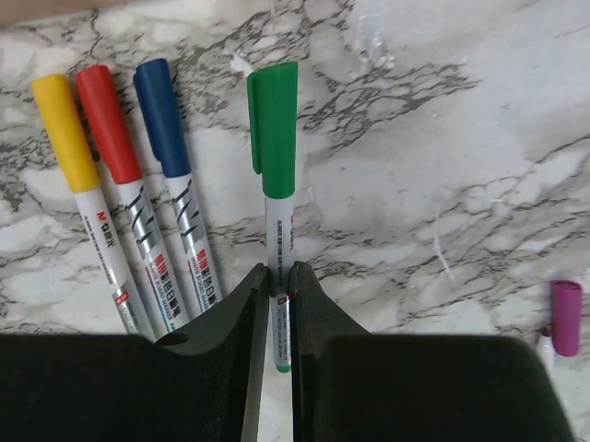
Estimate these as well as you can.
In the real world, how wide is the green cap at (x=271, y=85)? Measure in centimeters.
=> 1.4 cm
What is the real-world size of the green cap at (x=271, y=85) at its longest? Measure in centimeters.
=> 4.0 cm
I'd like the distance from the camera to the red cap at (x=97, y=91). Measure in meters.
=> 0.126 m
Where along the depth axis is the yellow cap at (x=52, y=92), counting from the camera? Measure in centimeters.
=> 12.5 cm
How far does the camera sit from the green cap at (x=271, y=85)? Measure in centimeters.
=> 10.2 cm
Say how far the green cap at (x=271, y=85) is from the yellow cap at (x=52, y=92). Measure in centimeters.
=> 8.2 cm
